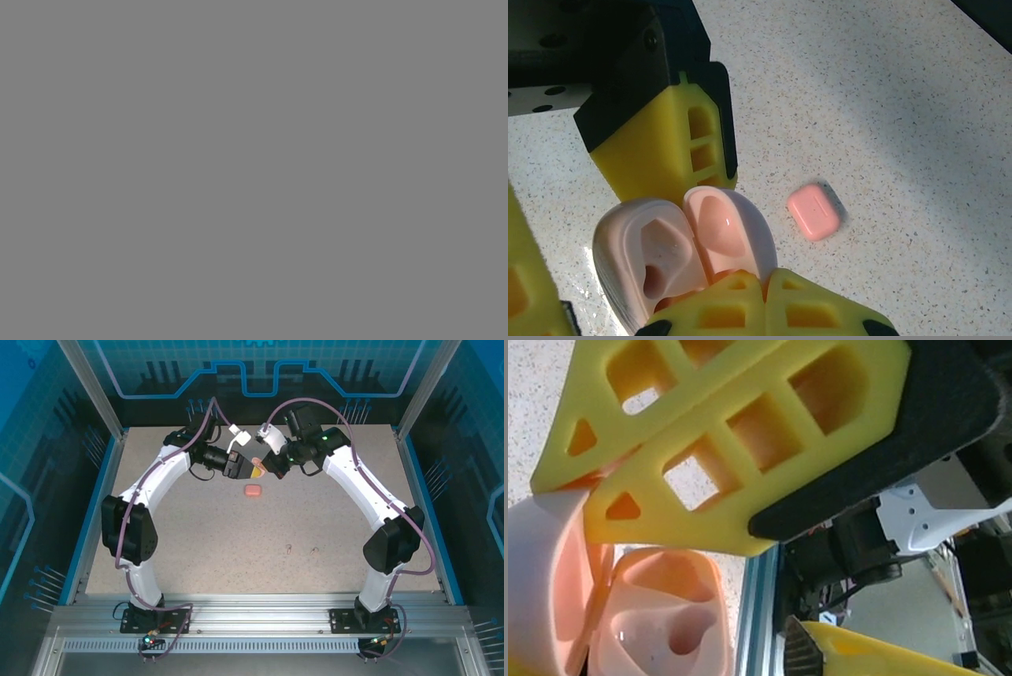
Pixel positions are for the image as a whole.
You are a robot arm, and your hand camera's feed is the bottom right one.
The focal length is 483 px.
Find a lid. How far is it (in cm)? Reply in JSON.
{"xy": [529, 569], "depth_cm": 6.1}
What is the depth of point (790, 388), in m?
0.07
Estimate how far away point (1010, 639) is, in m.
3.02
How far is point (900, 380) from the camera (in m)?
0.07
